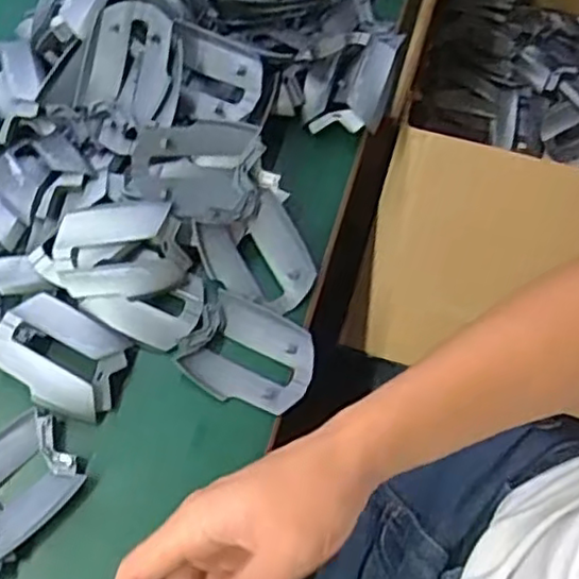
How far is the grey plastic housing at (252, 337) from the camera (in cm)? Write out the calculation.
Endpoints: (195, 331), (307, 389)
True size ~ 7.8 cm
Size in pixels = sqrt((307 - 195)**2 + (389 - 331)**2) = 126 px
Focal length ~ 710 px
Distance = focal length * true size / size in pixels = 710 * 7.8 / 126 = 44.0 cm
